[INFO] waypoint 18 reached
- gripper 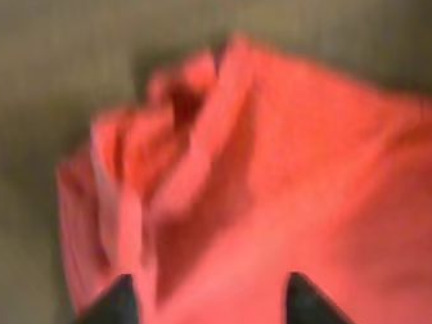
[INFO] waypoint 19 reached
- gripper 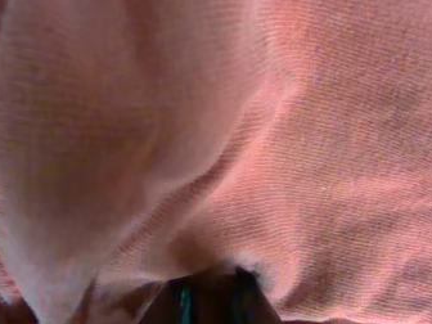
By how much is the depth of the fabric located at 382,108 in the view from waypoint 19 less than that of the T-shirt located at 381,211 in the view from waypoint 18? 0.181 m
